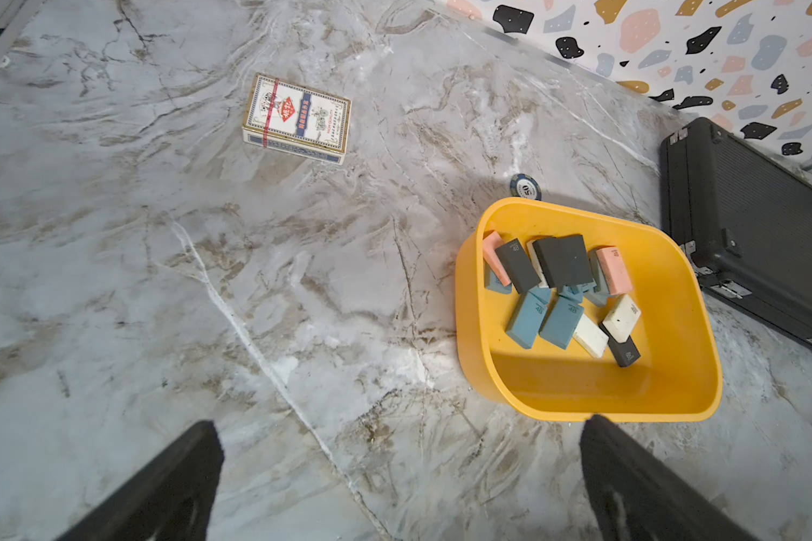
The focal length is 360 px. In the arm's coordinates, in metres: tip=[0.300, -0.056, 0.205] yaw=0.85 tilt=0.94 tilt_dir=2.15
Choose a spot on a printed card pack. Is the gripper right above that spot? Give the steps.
Printed card pack: at (297, 118)
Spot straight below the gripper: (310, 416)
Error right in the picture ≈ -0.036 m
Error up in the picture ≈ 0.225 m
Picture right, in the arm's axes = (cos(yaw), sin(yaw)) = (cos(0.85), sin(0.85)) = (0.660, 0.751)
Picture up, in the arm's axes = (-sin(yaw), cos(yaw)) = (-0.751, 0.660)
Move = error right · picture right + error up · picture up = -0.036 · (0.660, 0.751) + 0.225 · (-0.751, 0.660) = (-0.193, 0.121) m
New position = tip + move = (0.300, -0.056) + (-0.193, 0.121) = (0.107, 0.065) m
Distance to move = √((-0.193)² + 0.121²) = 0.228 m
Lined up (within 0.02 m)? 0.228 ≥ 0.02, so no
